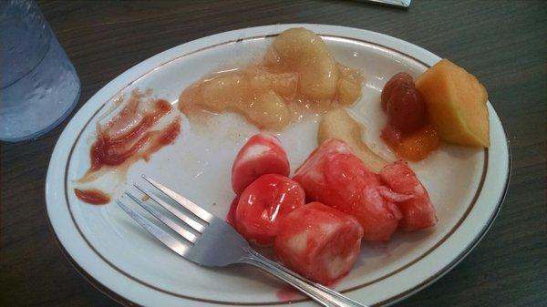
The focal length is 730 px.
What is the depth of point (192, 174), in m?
0.39
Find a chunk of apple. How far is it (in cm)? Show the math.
Pixel: (348, 136)
Edges: (325, 115), (382, 168)
Apparent span = sqrt((382 - 325)^2 + (168 - 115)^2) = 78 px
True span ≈ 4.3 cm
Distance = focal length * true span / apparent span = 730 * 4.3 / 78 = 40.2 cm
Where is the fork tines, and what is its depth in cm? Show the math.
Pixel: (168, 220)
Edges: (124, 192), (200, 233)
Apparent span = sqrt((200 - 124)^2 + (233 - 192)^2) = 86 px
True span ≈ 4.2 cm
Distance = focal length * true span / apparent span = 730 * 4.2 / 86 = 35.7 cm
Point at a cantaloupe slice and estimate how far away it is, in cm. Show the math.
Pixel: (455, 104)
Edges: (433, 66), (479, 146)
Apparent span = sqrt((479 - 433)^2 + (146 - 66)^2) = 92 px
True span ≈ 4.8 cm
Distance = focal length * true span / apparent span = 730 * 4.8 / 92 = 38.1 cm
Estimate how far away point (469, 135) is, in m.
0.37
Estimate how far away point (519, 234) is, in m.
0.36
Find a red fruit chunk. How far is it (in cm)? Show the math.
Pixel: (348, 189)
Edges: (311, 154), (394, 230)
Apparent span = sqrt((394 - 311)^2 + (230 - 154)^2) = 113 px
True span ≈ 5.3 cm
Distance = focal length * true span / apparent span = 730 * 5.3 / 113 = 34.2 cm
